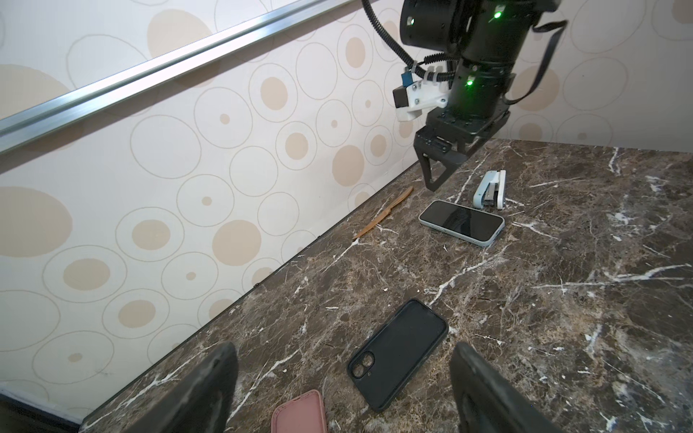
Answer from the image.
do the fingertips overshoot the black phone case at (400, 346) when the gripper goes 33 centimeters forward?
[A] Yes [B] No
A
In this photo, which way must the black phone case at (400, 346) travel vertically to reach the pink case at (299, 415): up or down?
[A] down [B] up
A
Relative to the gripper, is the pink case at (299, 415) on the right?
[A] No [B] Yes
A
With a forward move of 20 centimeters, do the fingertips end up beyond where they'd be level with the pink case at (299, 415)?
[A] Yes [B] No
A
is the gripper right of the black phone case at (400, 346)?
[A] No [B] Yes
A
